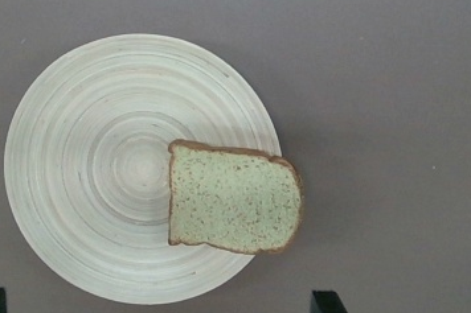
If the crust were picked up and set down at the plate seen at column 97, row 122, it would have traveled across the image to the left.
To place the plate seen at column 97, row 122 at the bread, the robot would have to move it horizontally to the right in the image.
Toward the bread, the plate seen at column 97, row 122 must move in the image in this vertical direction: down.
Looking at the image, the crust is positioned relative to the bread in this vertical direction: up.
